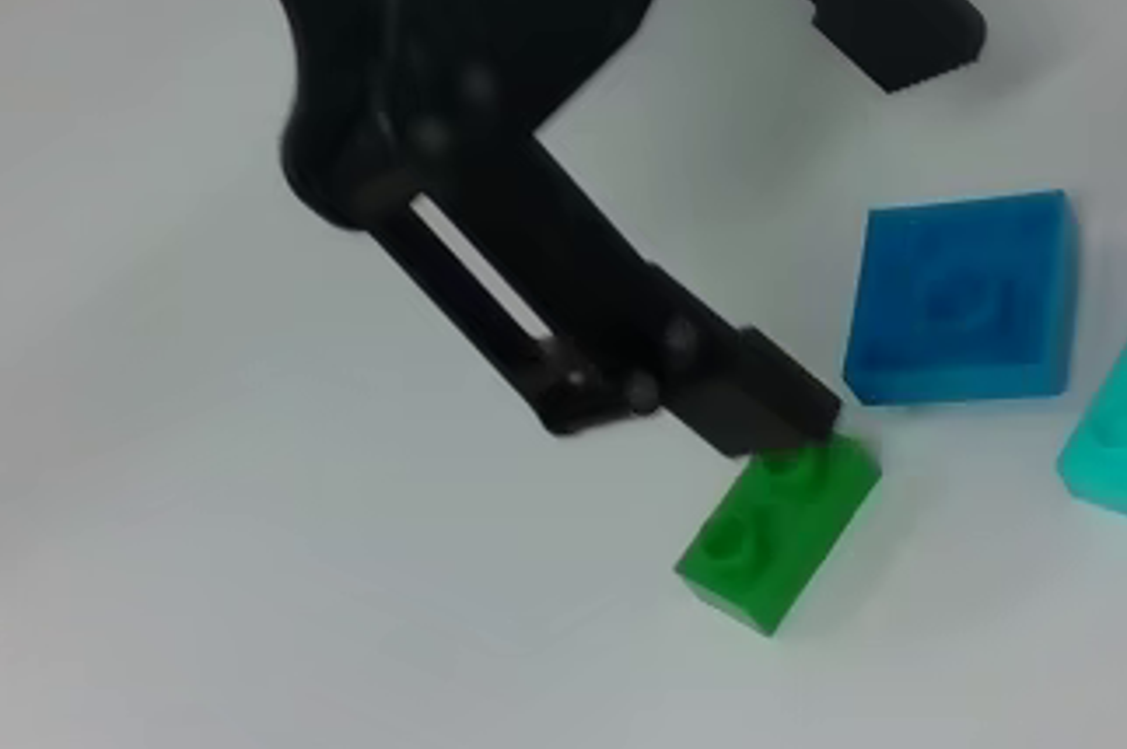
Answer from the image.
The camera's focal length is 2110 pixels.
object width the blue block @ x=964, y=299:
1.3 in
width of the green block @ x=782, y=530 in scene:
0.7 in
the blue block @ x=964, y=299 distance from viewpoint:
12.7 in
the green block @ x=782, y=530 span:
1.3 in
